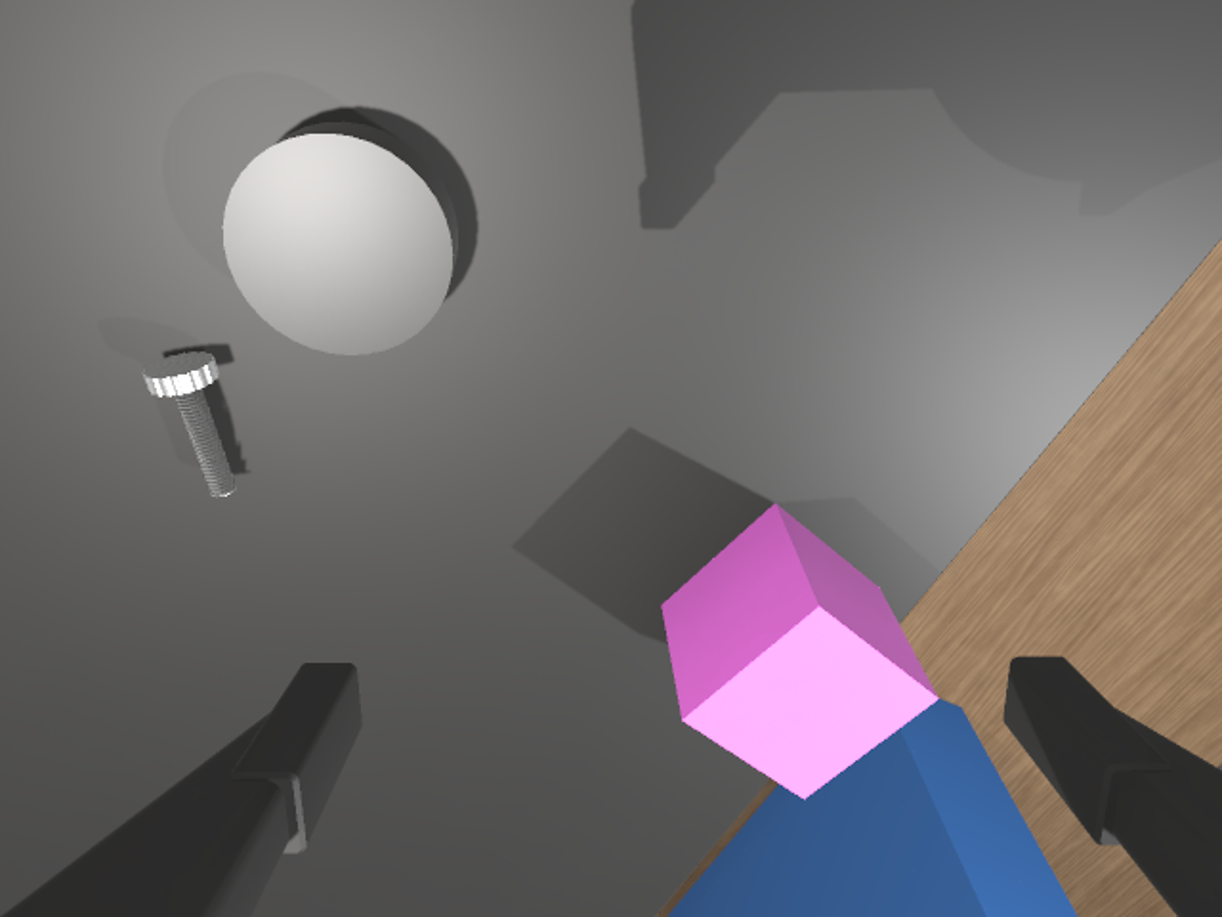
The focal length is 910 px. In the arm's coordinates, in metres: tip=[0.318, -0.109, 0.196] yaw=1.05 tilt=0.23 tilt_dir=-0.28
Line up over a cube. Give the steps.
Cube: at (791, 656)
Where the gripper would land: (608, 297)
Error right in the image ≈ 0.050 m
Error up in the image ≈ -0.091 m
Image right, in the arm's axes = (cos(yaw), sin(yaw)) = (cos(1.05), sin(1.05)) = (0.498, 0.867)
Image up, in the arm's axes = (-sin(yaw), cos(yaw)) = (-0.867, 0.498)
Move = error right · image right + error up · image up = 0.050 · (0.498, 0.867) + (-0.091) · (-0.867, 0.498) = (0.104, -0.002) m
Target = tip + move = (0.318, -0.109) + (0.104, -0.002) = (0.422, -0.111) m
Length of the move = √(0.104² + (-0.002)²) = 0.104 m
Lined up to begin with (within 0.02 m)? 0.104 ≥ 0.02, so no
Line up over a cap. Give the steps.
Cap: at (342, 237)
Where the gripper would land: (608, 297)
Error right in the image ≈ -0.070 m
Error up in the image ≈ 0.023 m
Image right, in the arm's axes = (cos(yaw), sin(yaw)) = (cos(1.05), sin(1.05)) = (0.498, 0.867)
Image up, in the arm's axes = (-sin(yaw), cos(yaw)) = (-0.867, 0.498)
Move = error right · image right + error up · image up = -0.070 · (0.498, 0.867) + 0.023 · (-0.867, 0.498) = (-0.055, -0.049) m
Target = tip + move = (0.318, -0.109) + (-0.055, -0.049) = (0.263, -0.158) m
Length of the move = √((-0.055)² + (-0.049)²) = 0.074 m
Lined up to begin with (within 0.02 m)? 0.074 ≥ 0.02, so no
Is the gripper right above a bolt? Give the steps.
Bolt: at (195, 409)
Where the gripper would land: (608, 297)
Error right in the image ≈ -0.120 m
Error up in the image ≈ -0.027 m
Image right, in the arm's axes = (cos(yaw), sin(yaw)) = (cos(1.05), sin(1.05)) = (0.498, 0.867)
Image up, in the arm's axes = (-sin(yaw), cos(yaw)) = (-0.867, 0.498)
Move = error right · image right + error up · image up = -0.120 · (0.498, 0.867) + (-0.027) · (-0.867, 0.498) = (-0.036, -0.117) m
Target = tip + move = (0.318, -0.109) + (-0.036, -0.117) = (0.282, -0.226) m
Length of the move = √((-0.036)² + (-0.117)²) = 0.122 m
Lined up (within 0.02 m)? 0.122 ≥ 0.02, so no
